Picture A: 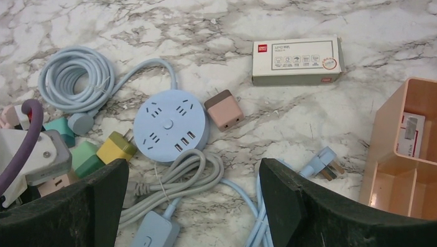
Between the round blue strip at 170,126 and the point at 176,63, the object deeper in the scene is the point at 176,63.
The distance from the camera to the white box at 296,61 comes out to 36.5 centimetres.
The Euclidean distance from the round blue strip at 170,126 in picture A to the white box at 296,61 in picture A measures 19.2 centimetres.
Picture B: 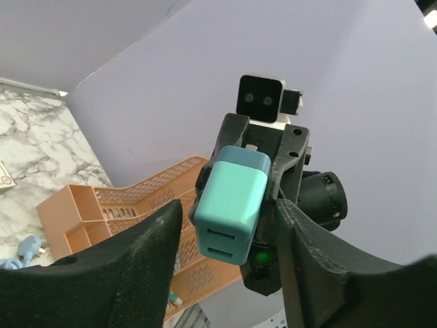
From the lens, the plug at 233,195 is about 13.2 centimetres away.
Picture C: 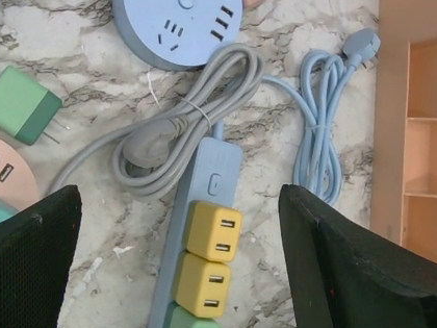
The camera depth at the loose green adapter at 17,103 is 30.7 centimetres.
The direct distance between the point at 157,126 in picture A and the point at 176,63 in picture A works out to 12.2 centimetres.
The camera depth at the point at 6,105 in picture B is 70.8 centimetres.
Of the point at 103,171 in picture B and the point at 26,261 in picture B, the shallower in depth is the point at 26,261 in picture B.
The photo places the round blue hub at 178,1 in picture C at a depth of 35.9 centimetres.
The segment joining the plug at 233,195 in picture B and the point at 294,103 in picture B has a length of 18.7 centimetres.
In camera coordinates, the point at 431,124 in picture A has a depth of 33.4 centimetres.
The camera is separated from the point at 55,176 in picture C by 34.8 centimetres.
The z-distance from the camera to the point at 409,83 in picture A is 28.5 centimetres.
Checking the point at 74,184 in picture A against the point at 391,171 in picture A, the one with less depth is the point at 74,184 in picture A.
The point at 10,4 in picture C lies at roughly 32.4 centimetres from the camera.
